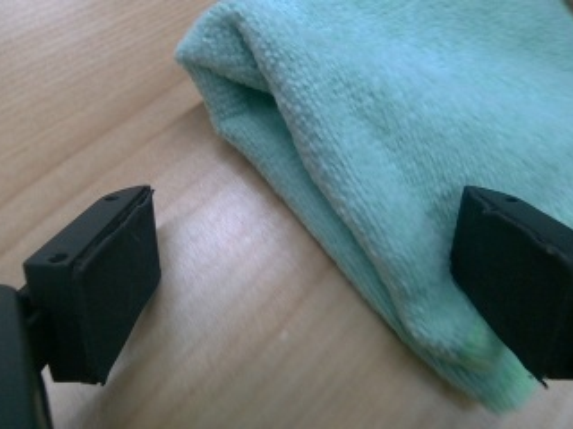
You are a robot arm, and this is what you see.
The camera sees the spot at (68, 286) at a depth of 6.2 centimetres.
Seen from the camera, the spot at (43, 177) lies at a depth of 10.9 centimetres.
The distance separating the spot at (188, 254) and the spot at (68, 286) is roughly 4.4 centimetres.
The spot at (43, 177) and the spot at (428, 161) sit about 10.4 centimetres from each other.
